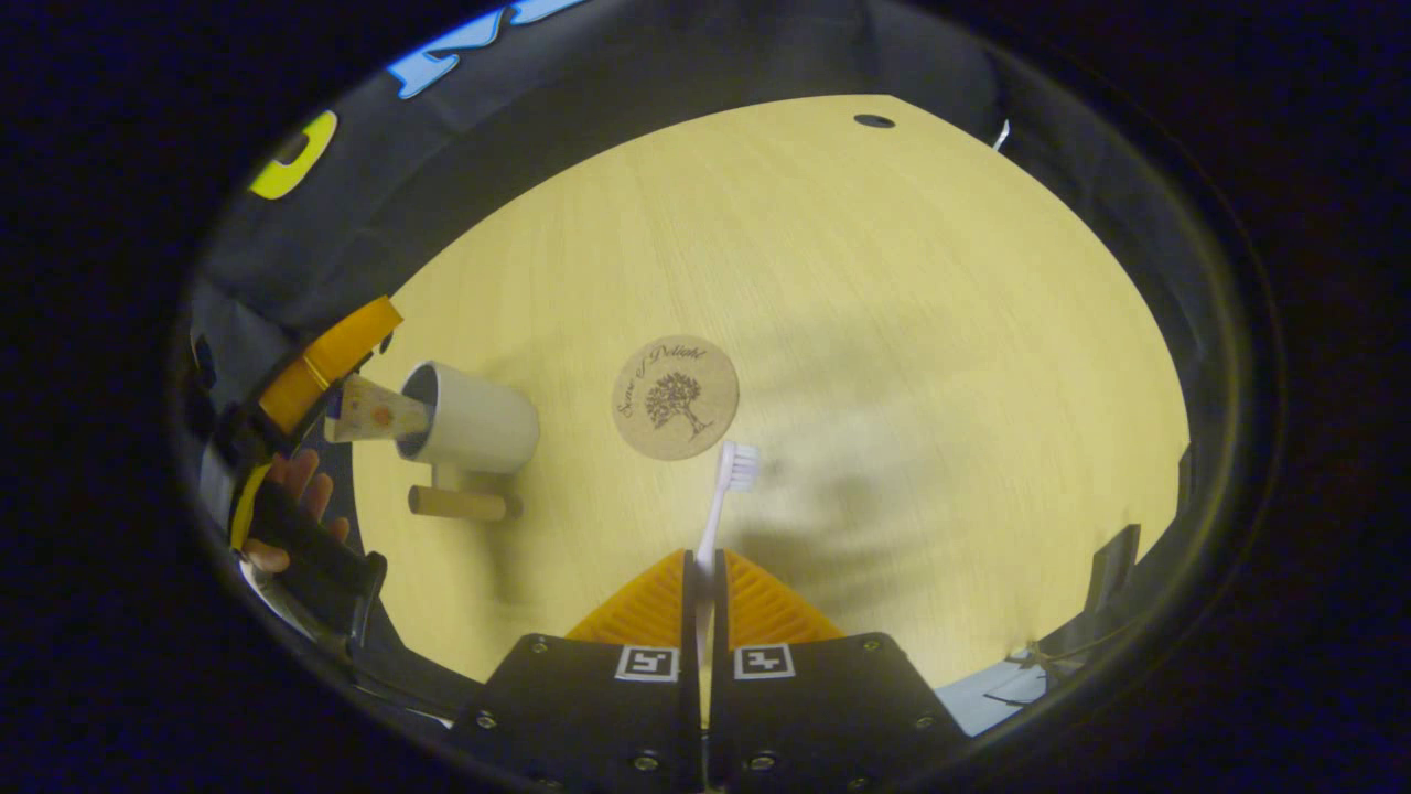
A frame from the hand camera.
> To move the white cup to the centre of the picture, should it be slid left or right?
right
> If this photo were printed on thin paper and viewed from the back against a light, which side would the white cup be on, right or left?
right
